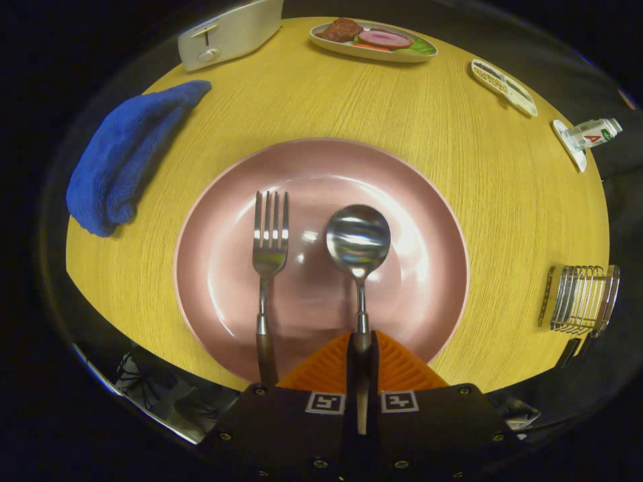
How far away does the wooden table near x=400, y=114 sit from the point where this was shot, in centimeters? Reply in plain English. The camera is separated from the wooden table near x=400, y=114 by 18.8 centimetres.
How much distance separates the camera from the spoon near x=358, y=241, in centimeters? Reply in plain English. The camera sees the spoon near x=358, y=241 at a depth of 14.0 centimetres.
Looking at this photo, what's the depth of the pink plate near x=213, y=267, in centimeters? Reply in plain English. The camera is separated from the pink plate near x=213, y=267 by 15.3 centimetres.
